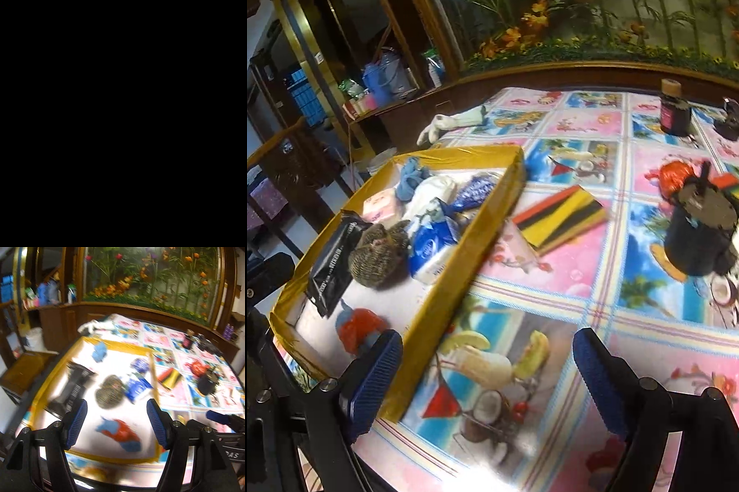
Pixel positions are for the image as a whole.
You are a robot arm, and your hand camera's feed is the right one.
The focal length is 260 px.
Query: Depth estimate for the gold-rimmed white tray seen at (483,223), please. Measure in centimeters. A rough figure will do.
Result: 26 centimeters
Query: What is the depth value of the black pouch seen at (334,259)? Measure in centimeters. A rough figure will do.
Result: 28 centimeters
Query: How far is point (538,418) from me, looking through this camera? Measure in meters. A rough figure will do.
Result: 0.15 meters
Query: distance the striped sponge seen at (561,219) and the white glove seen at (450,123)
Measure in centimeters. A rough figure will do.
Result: 39 centimeters
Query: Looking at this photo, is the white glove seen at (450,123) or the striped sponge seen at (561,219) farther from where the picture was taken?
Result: the white glove
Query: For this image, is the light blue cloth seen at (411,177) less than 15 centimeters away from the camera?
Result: no
